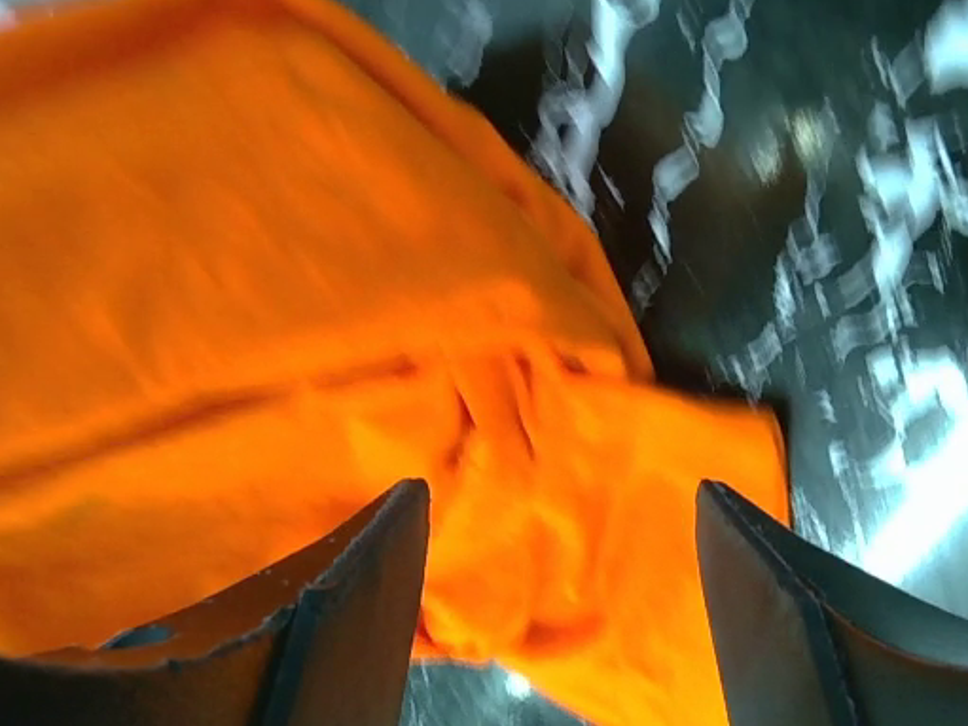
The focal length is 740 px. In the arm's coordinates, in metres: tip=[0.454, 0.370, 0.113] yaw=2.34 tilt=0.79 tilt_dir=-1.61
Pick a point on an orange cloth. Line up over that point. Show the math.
Orange cloth: at (268, 285)
Where the gripper would land: (749, 367)
Offset right in the picture: about -0.103 m
Offset up in the picture: about 0.030 m
Picture right, in the arm's axes = (cos(yaw), sin(yaw)) = (cos(2.34), sin(2.34)) = (-0.696, 0.718)
Picture up, in the arm's axes = (-sin(yaw), cos(yaw)) = (-0.718, -0.696)
Move = offset right * picture right + offset up * picture up = -0.103 * (-0.696, 0.718) + 0.030 * (-0.718, -0.696) = (0.050, -0.095) m
Target = tip + move = (0.454, 0.370) + (0.050, -0.095) = (0.504, 0.275) m
Length of the move = sqrt(0.050^2 + (-0.095)^2) = 0.107 m
Already lined up (within 0.02 m)? 0.107 >= 0.02, so no
